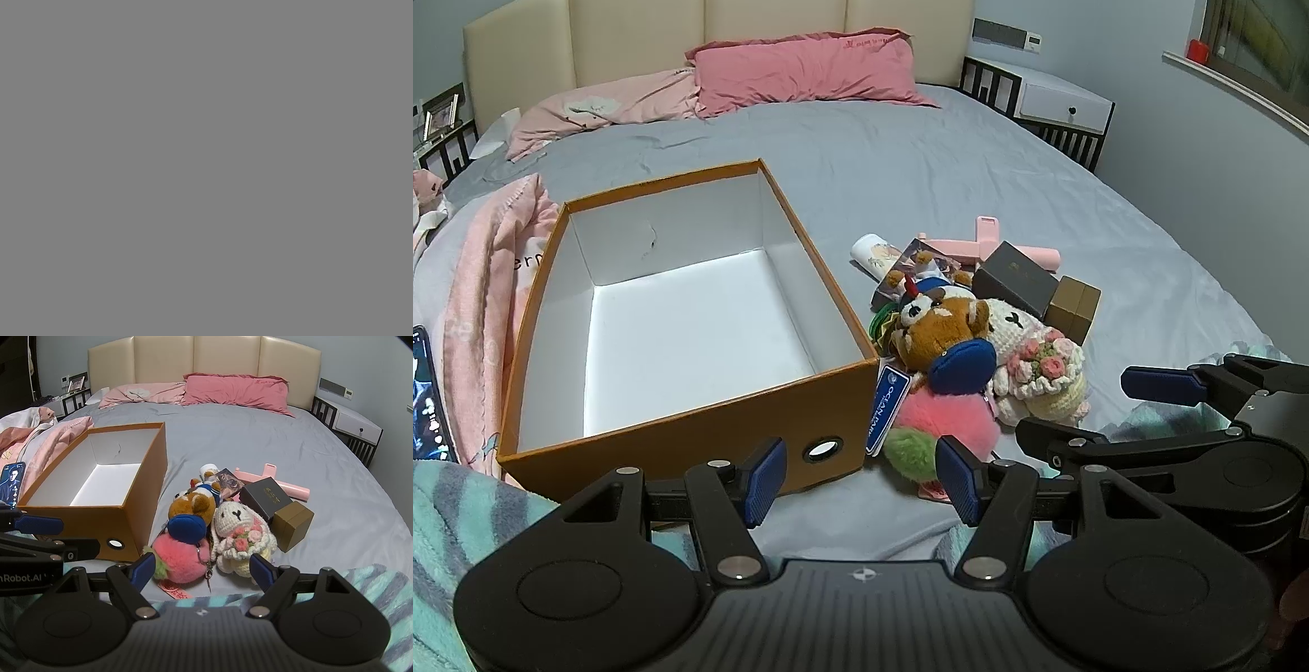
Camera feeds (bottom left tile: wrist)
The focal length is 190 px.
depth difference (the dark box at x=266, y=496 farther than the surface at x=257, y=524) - 6.7 cm.
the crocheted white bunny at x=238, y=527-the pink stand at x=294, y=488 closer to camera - The crocheted white bunny.
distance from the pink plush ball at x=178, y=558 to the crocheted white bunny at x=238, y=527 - 9.4 cm.
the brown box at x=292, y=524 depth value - 27.3 cm.
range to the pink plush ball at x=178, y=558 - 24.8 cm.
